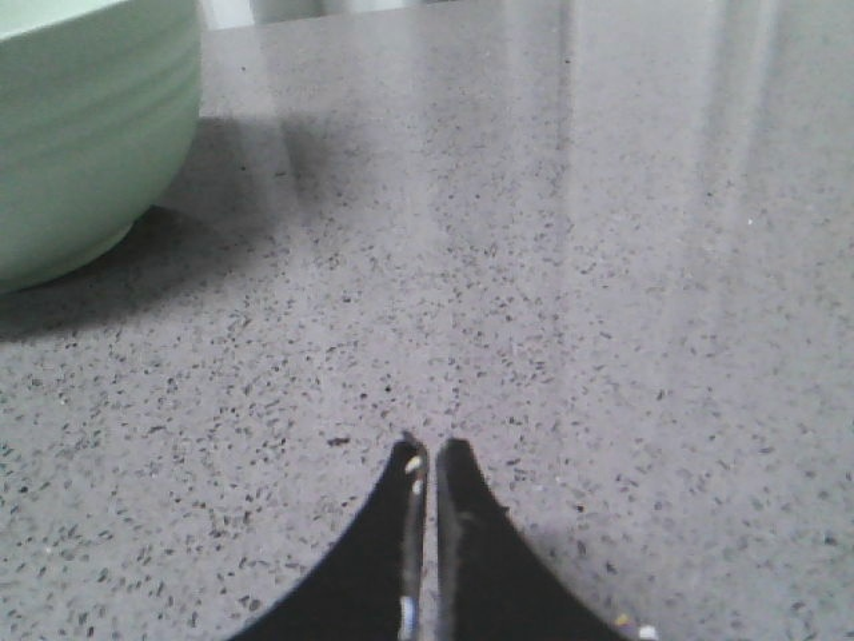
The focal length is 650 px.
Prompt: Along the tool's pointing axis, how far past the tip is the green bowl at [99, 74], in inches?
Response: 4.6 inches

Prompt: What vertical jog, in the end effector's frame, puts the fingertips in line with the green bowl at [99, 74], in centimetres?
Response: up: 6.7 centimetres

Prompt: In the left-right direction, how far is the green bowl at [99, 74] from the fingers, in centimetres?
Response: left: 10.0 centimetres

